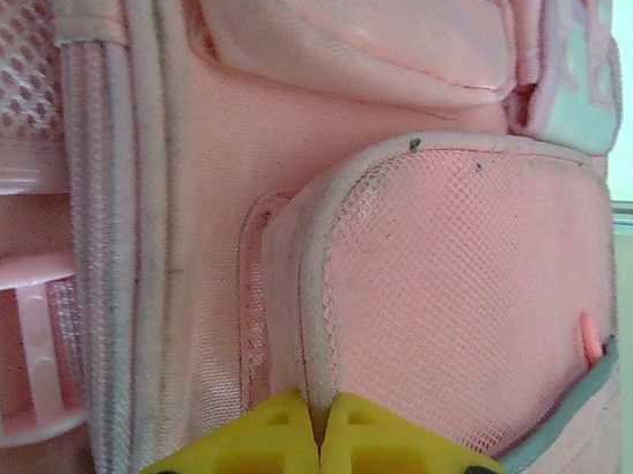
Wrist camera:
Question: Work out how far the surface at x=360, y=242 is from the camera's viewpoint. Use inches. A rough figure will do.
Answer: 4

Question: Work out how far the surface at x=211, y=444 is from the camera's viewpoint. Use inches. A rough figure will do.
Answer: 3

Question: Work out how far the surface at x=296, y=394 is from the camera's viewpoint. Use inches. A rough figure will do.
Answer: 4

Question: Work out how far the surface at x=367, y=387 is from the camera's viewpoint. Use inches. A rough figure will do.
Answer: 4

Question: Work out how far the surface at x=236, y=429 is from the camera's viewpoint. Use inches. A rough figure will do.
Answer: 3

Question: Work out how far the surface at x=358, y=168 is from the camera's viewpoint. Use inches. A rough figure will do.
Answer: 4

